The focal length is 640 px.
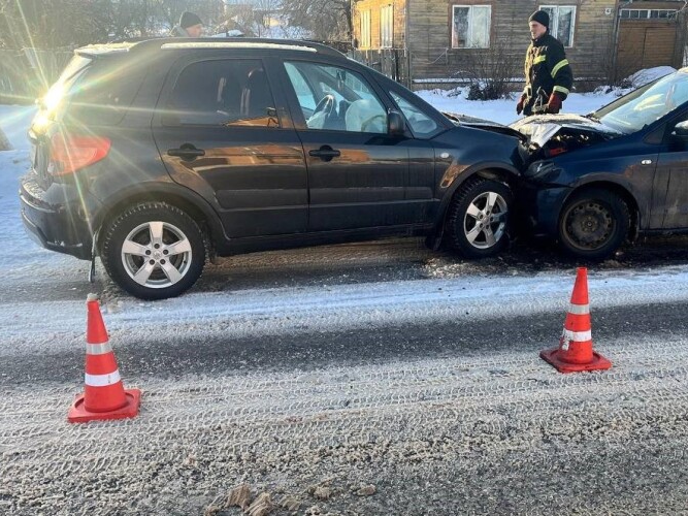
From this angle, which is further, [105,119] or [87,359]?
[105,119]

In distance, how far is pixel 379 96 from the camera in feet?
17.2

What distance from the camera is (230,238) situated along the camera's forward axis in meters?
5.01

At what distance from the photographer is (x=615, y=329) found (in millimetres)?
4126

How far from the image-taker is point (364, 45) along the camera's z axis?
30.9 meters

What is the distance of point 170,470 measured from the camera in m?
2.84

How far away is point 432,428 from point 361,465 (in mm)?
441

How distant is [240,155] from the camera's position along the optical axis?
4845 mm

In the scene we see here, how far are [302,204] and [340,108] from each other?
0.84 metres

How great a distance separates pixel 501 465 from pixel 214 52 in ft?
11.9

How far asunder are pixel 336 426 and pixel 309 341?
106 cm

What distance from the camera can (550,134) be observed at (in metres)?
5.76

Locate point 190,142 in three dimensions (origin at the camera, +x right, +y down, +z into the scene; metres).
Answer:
(-1.11, -0.83, 4.74)

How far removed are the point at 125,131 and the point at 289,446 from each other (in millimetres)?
2750

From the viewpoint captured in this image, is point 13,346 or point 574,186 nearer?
point 13,346

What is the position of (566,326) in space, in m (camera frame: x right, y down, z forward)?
(1.29, 0.40, 3.61)

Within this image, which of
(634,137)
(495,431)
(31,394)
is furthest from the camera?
(634,137)

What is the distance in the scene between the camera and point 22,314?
15.6 feet

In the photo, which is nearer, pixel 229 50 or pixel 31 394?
pixel 31 394

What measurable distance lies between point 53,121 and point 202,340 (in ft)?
6.43

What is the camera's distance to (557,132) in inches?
226

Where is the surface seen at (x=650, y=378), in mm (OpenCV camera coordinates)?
(1709, 671, 3442)

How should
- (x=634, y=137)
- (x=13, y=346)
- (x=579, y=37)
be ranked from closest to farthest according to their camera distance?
(x=13, y=346) < (x=634, y=137) < (x=579, y=37)
